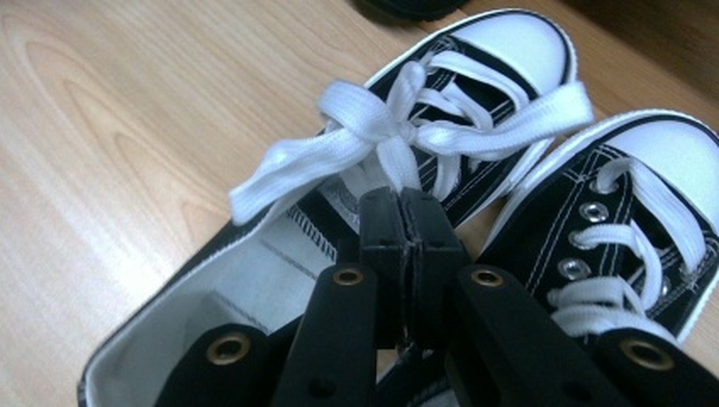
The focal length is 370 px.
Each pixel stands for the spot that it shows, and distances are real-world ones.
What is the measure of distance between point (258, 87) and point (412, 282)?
175 mm

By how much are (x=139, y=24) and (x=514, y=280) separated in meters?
0.262

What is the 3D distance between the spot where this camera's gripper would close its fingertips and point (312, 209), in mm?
38

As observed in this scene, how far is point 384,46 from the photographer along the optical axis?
23.0 centimetres

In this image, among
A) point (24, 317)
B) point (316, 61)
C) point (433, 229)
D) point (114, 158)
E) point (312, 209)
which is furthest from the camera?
point (316, 61)

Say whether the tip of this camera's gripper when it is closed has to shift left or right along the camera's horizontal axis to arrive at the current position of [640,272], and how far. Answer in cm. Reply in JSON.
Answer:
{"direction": "right", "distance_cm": 8.4}

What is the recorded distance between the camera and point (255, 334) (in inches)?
2.41

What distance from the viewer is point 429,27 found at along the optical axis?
0.235m

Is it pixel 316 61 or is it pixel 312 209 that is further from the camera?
pixel 316 61

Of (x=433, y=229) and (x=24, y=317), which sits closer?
(x=433, y=229)

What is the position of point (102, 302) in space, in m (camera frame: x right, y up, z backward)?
(-0.124, -0.048, -0.177)

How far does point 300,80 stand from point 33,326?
18.3 centimetres

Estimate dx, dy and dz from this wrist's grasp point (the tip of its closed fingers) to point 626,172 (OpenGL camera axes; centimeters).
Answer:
(9.2, 1.8, -2.5)

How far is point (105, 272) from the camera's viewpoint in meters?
0.181

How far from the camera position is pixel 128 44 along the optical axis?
0.224m

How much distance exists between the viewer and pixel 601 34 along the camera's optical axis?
236 millimetres

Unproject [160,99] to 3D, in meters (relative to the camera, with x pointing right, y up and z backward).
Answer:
(-0.115, 0.060, -0.213)

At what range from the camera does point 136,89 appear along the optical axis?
21.4 centimetres

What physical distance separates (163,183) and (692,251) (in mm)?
234

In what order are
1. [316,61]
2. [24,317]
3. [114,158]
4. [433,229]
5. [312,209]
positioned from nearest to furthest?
[433,229] → [312,209] → [24,317] → [114,158] → [316,61]

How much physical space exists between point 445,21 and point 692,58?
0.158 metres

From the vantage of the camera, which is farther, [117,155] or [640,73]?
[640,73]

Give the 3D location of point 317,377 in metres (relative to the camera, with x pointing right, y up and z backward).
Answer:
(-0.006, -0.024, -0.050)

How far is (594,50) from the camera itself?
232 millimetres

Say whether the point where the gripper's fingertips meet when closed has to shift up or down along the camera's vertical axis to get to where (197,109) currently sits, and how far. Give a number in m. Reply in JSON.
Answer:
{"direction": "up", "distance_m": 0.060}

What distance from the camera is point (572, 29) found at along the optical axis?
0.775 ft

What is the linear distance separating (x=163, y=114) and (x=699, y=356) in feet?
1.007
